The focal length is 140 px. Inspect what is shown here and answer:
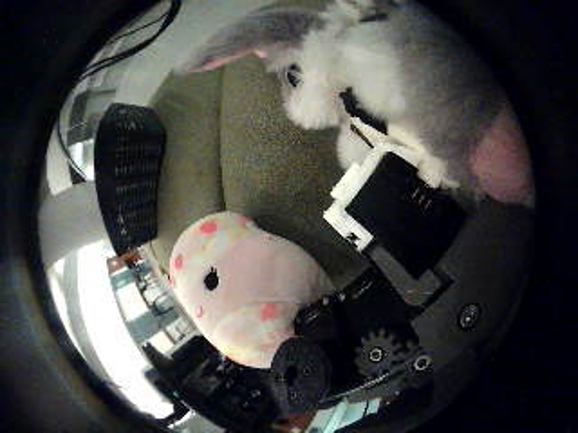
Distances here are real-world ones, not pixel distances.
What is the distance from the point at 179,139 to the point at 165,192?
0.387 ft

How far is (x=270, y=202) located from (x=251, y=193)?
0.023 metres

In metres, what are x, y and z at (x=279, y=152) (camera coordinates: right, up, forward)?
(-0.007, 0.056, 0.119)

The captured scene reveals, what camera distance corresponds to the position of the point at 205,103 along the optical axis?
0.462 ft

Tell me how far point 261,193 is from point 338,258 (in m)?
0.099

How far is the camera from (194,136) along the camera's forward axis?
160mm

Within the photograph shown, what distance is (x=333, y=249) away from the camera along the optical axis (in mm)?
119

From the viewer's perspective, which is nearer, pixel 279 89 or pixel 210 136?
pixel 279 89

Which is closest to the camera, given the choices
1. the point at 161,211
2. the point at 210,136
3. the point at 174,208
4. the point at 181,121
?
the point at 210,136

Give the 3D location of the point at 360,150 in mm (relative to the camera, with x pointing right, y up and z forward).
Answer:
(58, 49, 93)

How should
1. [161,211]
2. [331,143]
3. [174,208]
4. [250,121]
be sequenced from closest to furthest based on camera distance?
[331,143]
[250,121]
[174,208]
[161,211]

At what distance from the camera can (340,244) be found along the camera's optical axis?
4.54 inches

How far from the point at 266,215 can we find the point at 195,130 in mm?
168

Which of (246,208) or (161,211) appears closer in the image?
(246,208)

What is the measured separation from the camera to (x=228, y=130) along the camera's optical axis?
135 millimetres

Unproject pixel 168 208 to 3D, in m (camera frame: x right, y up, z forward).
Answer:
(-0.245, 0.010, 0.229)

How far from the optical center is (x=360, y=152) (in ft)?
0.306

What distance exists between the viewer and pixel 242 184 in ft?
0.469

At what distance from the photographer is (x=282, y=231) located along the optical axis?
5.36 inches

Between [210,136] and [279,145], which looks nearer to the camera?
[279,145]

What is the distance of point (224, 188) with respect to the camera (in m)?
0.155

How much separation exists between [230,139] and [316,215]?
0.126 meters
